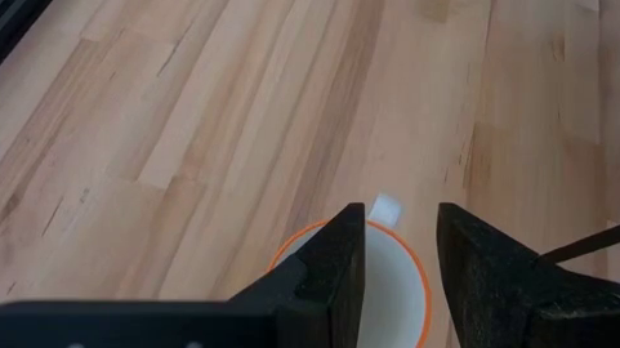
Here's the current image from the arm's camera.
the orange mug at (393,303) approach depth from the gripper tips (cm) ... 8.1
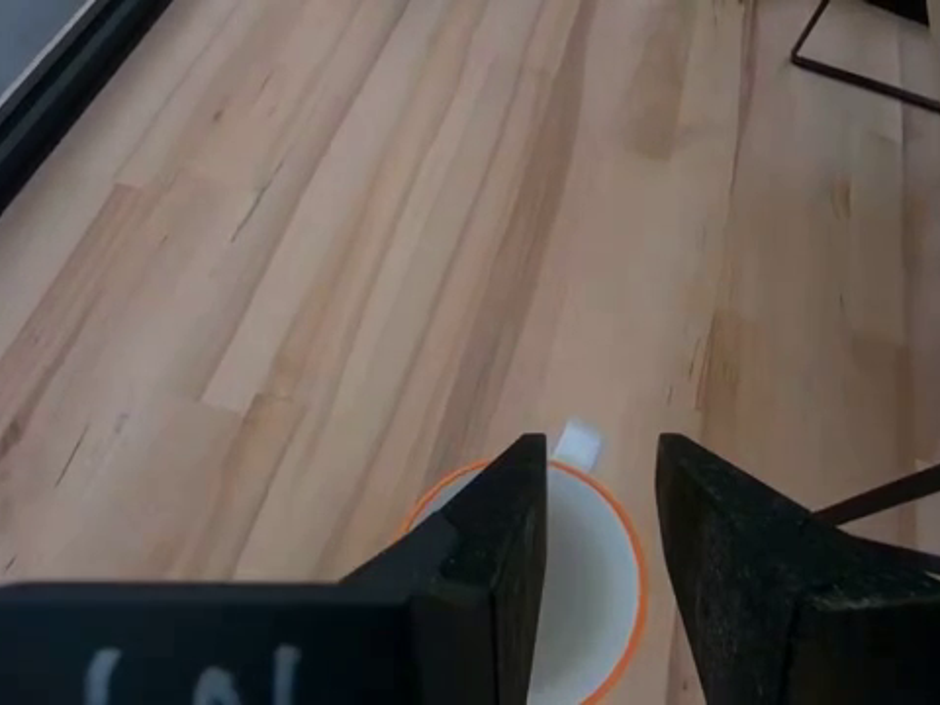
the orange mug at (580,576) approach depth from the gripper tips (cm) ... 8.3
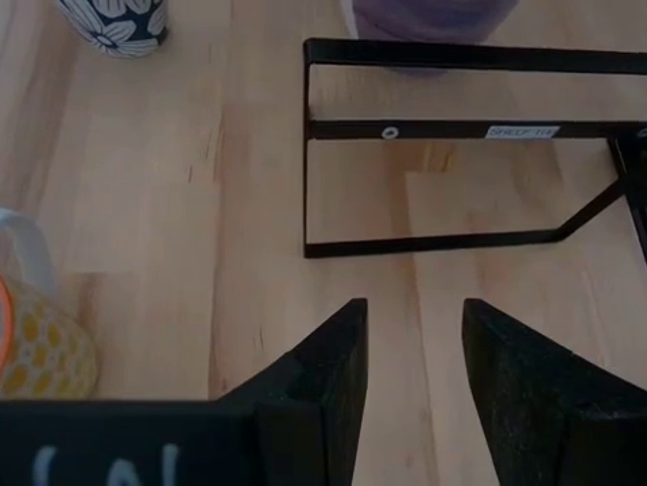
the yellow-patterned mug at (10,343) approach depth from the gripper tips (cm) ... 4.5
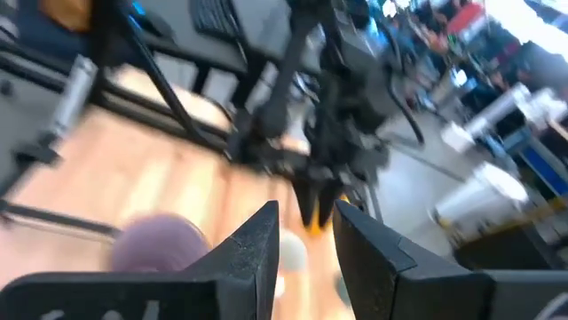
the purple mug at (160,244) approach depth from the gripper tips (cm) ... 12.3
